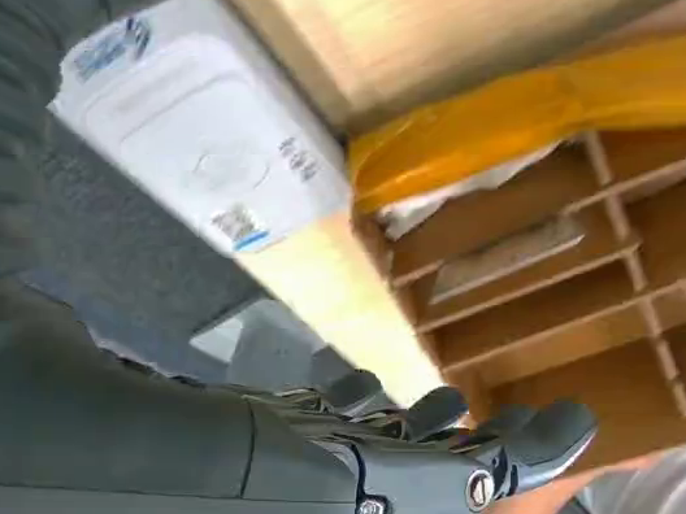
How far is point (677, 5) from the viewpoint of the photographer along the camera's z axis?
0.761 ft

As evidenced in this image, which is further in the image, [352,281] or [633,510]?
[633,510]

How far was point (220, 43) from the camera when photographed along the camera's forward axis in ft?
0.782

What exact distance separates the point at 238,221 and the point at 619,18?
8.22 inches

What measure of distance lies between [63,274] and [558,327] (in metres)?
1.372

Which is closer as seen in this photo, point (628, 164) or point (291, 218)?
point (628, 164)

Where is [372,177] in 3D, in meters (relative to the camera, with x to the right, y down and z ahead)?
(0.013, -0.033, 0.238)

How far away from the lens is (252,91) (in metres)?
0.253

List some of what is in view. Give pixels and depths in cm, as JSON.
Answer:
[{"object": "white card", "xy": [199, 130], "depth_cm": 26.2}, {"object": "grey card", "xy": [504, 255], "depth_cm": 20.4}]

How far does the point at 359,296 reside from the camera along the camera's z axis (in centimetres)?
37.9

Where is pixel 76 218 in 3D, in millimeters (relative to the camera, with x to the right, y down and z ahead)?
(-556, -79, 1272)

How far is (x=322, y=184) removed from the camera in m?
0.289

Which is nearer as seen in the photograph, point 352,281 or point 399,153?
point 399,153

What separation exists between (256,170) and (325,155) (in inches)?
1.33

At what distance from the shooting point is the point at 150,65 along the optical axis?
24.1 cm

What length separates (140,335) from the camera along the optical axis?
1.578 meters

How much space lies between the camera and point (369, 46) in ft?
0.861

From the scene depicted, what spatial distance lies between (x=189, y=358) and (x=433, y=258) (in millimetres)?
1539
